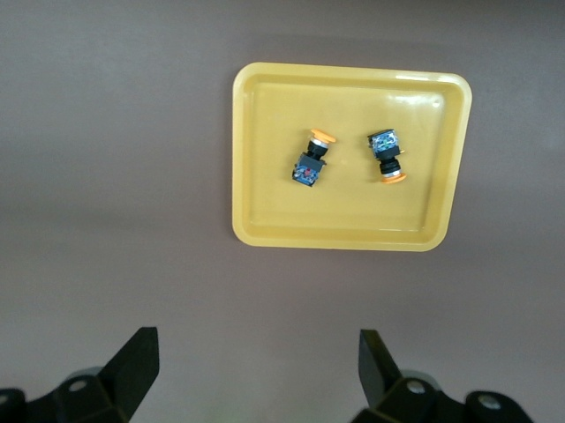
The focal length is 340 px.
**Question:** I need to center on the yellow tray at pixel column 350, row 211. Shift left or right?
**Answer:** Right

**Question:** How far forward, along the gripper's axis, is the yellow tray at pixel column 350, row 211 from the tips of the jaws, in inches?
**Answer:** 15.3 in

